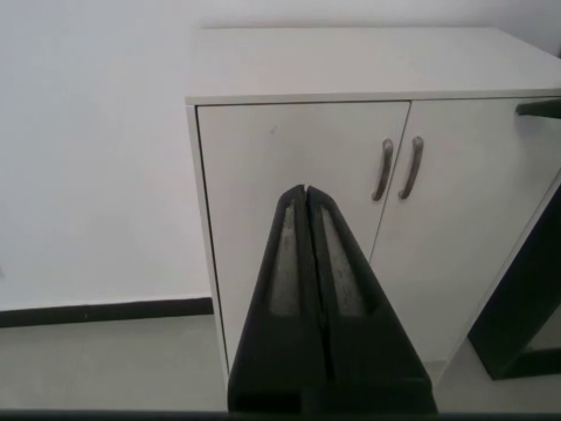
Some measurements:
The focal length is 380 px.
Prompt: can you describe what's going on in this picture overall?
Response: a black two-fingered gripper points at a white cabinet with two closed doors and curved metal handles. the cabinet stands against a plain white wall with a dark baseboard and a grey floor. part of something black shows at the right edge.

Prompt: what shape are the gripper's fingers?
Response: they're long and taper to narrow tips.

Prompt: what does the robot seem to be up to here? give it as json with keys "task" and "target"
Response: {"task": "probably approaching to open a door", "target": "white cabinet"}

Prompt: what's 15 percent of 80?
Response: 12

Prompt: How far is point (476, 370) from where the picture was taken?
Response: Around 919 mm.

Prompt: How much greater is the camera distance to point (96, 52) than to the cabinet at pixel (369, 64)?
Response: by 121 mm

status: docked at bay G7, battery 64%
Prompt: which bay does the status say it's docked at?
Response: G7

